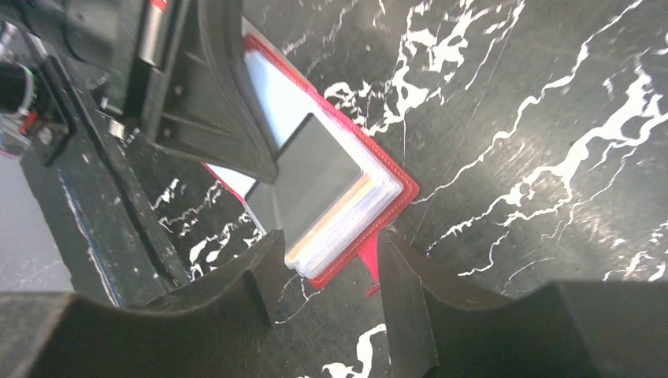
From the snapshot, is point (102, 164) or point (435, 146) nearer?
point (435, 146)

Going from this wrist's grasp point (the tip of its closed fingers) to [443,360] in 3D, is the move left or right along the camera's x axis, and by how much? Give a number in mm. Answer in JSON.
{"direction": "right", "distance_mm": 23}

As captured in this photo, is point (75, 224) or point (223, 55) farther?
point (75, 224)

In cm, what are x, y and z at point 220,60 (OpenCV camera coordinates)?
(-6.5, -7.5, 19.4)

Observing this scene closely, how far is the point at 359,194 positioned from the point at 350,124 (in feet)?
0.16

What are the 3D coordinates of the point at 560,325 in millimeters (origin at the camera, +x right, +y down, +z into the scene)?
(24, 14, 36)

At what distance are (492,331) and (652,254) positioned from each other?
0.598 ft

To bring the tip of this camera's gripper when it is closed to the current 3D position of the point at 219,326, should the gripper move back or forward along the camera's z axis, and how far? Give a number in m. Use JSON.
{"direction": "back", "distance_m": 0.081}

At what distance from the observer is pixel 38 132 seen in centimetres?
41.5

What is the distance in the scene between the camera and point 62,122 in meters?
0.40

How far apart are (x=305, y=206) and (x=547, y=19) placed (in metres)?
0.18

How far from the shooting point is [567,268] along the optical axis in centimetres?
18.3

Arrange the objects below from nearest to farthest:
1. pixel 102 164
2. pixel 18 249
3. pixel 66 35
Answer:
pixel 66 35 < pixel 102 164 < pixel 18 249

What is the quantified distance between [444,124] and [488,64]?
4.3 cm

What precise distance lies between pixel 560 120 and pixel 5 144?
62.5cm

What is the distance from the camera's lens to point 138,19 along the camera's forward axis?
0.17m

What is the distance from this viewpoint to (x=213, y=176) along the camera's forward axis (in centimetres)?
29.4

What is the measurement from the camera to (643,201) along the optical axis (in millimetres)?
170

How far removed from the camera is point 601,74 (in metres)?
0.18

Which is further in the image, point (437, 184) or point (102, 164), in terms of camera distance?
point (102, 164)

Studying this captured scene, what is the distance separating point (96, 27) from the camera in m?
0.18

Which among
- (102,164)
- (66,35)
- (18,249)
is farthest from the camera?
(18,249)

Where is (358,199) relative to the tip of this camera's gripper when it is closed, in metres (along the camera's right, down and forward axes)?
(0.016, -0.015, 0.060)

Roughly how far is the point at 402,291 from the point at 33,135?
1.703ft

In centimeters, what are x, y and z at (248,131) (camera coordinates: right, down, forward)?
(-5.4, -3.8, 21.6)

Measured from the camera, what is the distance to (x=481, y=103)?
204 mm

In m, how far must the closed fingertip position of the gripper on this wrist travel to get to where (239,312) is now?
0.07
